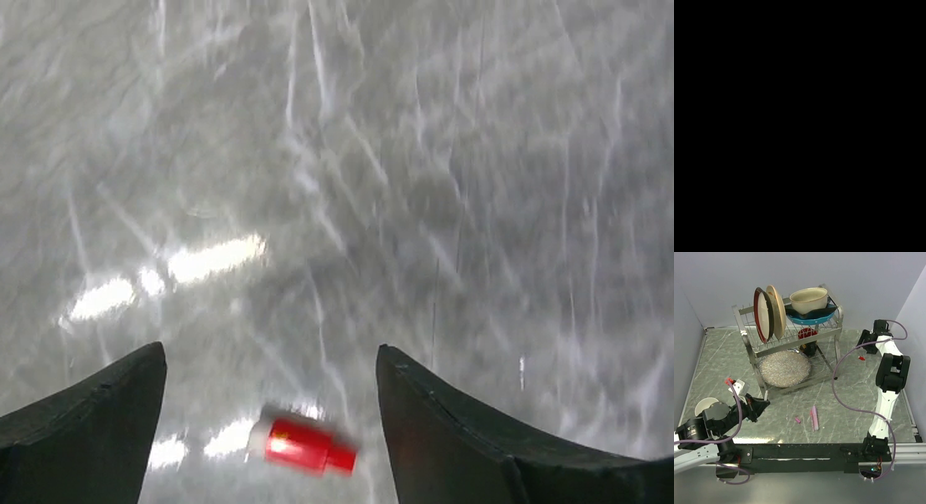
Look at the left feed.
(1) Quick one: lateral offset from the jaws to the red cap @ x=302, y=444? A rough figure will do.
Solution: right 0.01 meters
